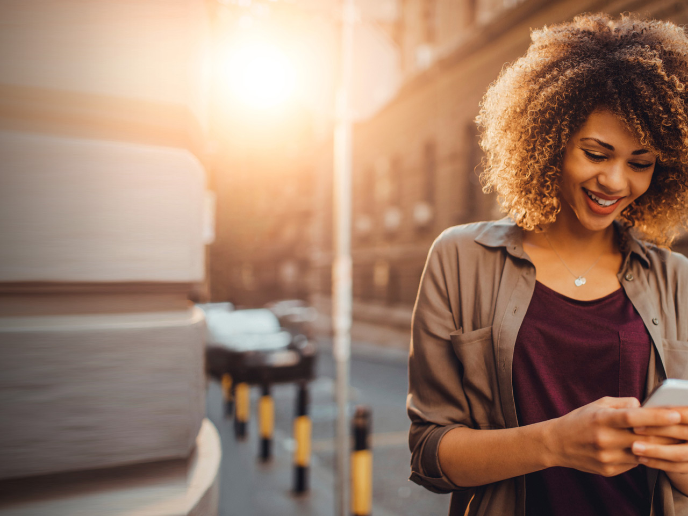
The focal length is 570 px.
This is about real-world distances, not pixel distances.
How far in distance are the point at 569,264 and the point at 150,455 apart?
3.93ft

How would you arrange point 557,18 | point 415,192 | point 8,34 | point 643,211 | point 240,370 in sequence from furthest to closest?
point 415,192
point 557,18
point 240,370
point 643,211
point 8,34

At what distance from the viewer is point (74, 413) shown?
1346 millimetres

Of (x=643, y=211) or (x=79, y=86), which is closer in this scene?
(x=79, y=86)

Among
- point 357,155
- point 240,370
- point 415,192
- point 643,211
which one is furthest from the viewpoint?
point 357,155

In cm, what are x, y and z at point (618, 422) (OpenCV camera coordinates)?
(55, 33, 108)

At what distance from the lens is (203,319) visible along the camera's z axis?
1.65 m

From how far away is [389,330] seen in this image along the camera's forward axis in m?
22.0

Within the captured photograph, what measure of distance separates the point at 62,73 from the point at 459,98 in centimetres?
1749

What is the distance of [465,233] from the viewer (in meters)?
1.58

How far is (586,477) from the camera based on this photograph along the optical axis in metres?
1.40

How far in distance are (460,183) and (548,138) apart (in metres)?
16.5

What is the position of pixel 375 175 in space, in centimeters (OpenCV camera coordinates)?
(143, -356, 2467)

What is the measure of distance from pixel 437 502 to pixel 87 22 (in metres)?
4.96

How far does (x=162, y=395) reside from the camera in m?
1.42

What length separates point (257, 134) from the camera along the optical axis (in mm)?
8525

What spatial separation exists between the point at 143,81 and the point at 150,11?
0.57 ft

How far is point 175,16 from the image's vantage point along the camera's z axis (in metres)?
1.45

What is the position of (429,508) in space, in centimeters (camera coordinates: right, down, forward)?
(77, 225, 507)

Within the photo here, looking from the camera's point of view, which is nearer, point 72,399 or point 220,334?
point 72,399

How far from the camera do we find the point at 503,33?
15325mm

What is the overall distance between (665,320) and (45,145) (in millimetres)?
1602

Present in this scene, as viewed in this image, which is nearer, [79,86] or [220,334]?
[79,86]
